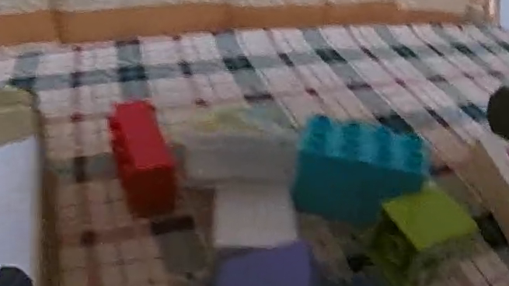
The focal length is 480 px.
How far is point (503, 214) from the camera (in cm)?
21.9
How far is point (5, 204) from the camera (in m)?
0.225
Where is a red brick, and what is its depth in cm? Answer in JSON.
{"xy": [141, 155], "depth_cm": 22.4}
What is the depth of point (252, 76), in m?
0.357
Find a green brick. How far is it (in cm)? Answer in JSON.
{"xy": [428, 229], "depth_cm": 18.4}
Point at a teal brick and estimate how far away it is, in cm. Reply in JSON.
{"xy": [360, 167], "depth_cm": 20.9}
